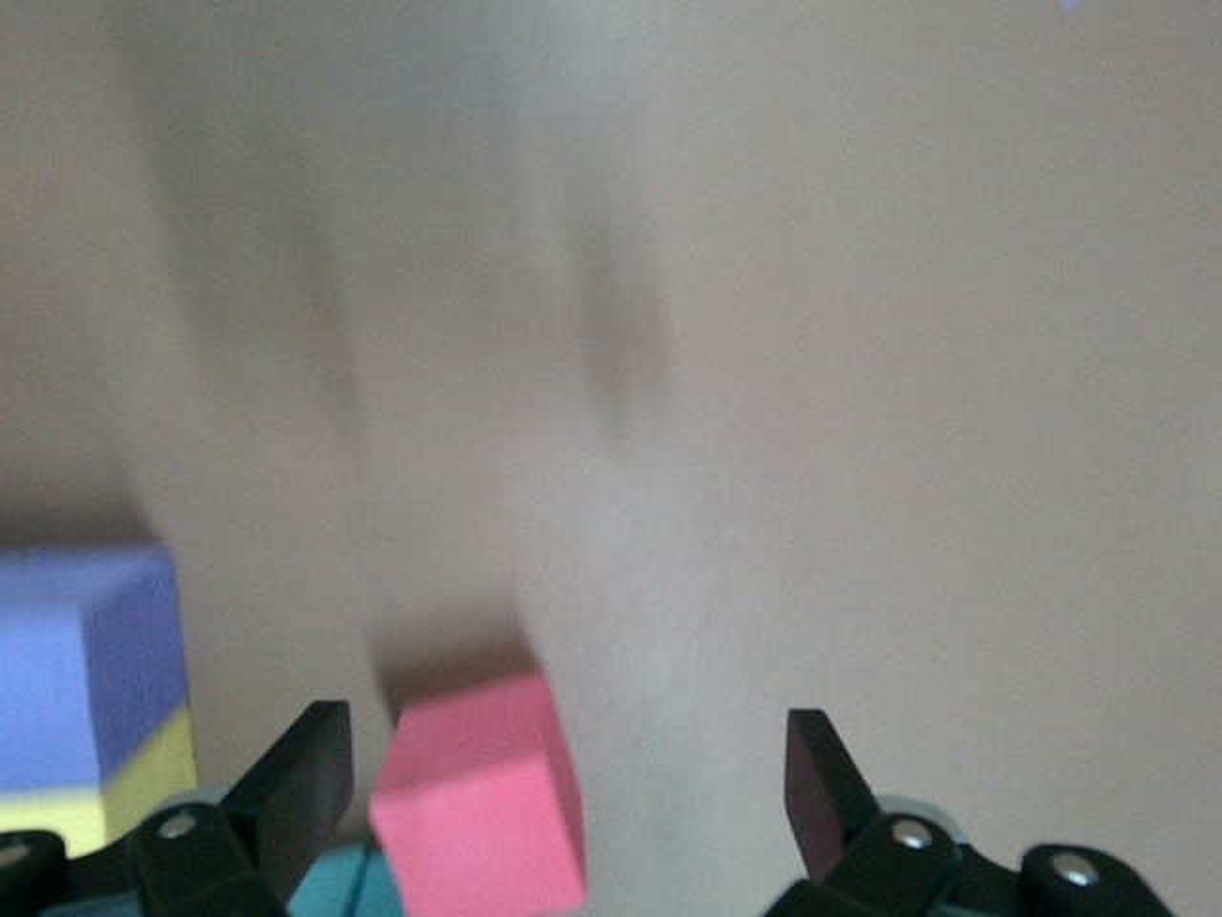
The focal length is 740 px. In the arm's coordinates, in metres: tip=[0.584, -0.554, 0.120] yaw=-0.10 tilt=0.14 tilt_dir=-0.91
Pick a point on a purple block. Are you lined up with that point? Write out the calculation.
Purple block: pixel (79, 660)
Going straight down, the gripper lands at: (559, 567)
Error right in the image: about -0.146 m
Error up in the image: about -0.004 m
Image right, in the arm's axes = (cos(yaw), sin(yaw)) = (cos(-0.10), sin(-0.10)) = (0.995, -0.100)
Image up, in the arm's axes = (-sin(yaw), cos(yaw)) = (0.100, 0.995)
Move = error right * image right + error up * image up = -0.146 * (0.995, -0.100) + (-0.004) * (0.100, 0.995) = (-0.146, 0.011) m
Goal = tip + move = (0.584, -0.554) + (-0.146, 0.011) = (0.438, -0.543) m
Length of the move = sqrt((-0.146)^2 + 0.011^2) = 0.146 m
Lined up (within 0.02 m)? 0.146 >= 0.02, so no
